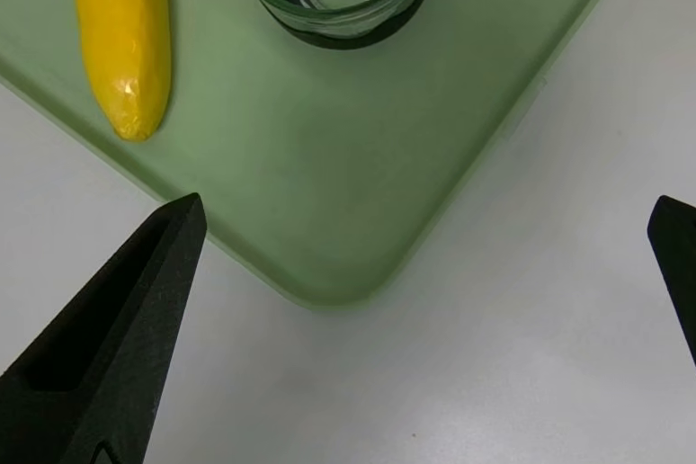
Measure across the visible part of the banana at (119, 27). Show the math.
True size ≈ 3.6 cm
Endpoints: (79, 28), (170, 26)
Size in the image = sqrt((170 - 79)^2 + (28 - 26)^2) = 91 px
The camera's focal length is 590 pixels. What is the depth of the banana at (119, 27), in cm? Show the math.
Depth = focal length * true size / size in the image = 590 * 3.6 / 91 = 23.3 cm
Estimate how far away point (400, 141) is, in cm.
25.9
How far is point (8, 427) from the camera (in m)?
0.067
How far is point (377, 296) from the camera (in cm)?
26.0
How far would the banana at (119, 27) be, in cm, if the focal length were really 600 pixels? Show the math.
Depth = focal length * true size / size in the image = 600 * 3.6 / 91 = 23.7 cm
